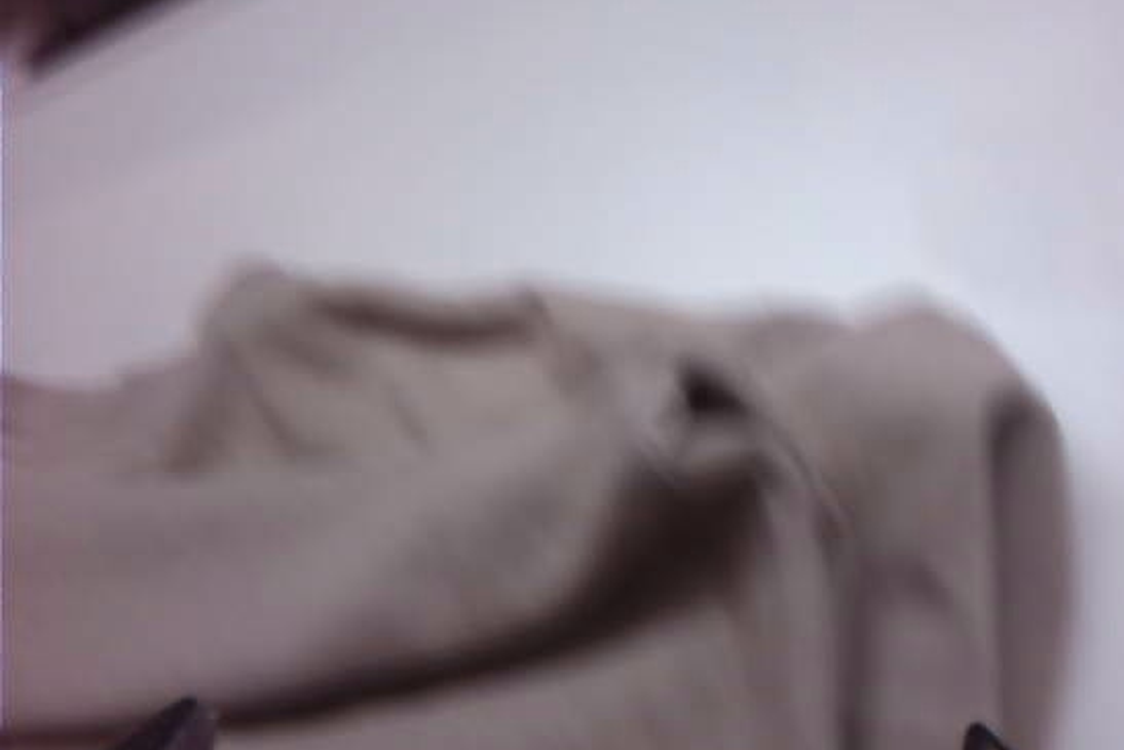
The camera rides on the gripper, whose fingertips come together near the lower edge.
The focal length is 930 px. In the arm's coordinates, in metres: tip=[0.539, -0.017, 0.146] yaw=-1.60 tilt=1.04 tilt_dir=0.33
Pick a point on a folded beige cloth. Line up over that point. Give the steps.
Folded beige cloth: at (516, 561)
Going straight down, the gripper lands at: (799, 745)
Gap right in the image: about -0.048 m
Gap up in the image: about 0.029 m
Image right, in the arm's axes = (cos(yaw), sin(yaw)) = (cos(-1.60), sin(-1.60)) = (-0.029, -1.000)
Image up, in the arm's axes = (-sin(yaw), cos(yaw)) = (1.000, -0.029)
Move = gap right * image right + gap up * image up = -0.048 * (-0.029, -1.000) + 0.029 * (1.000, -0.029) = (0.030, 0.047) m
Target = tip + move = (0.539, -0.017) + (0.030, 0.047) = (0.569, 0.030) m
Length of the move = sqrt(0.030^2 + 0.047^2) = 0.056 m
Lined up before moving (within 0.02 m)? 0.056 >= 0.02, so no
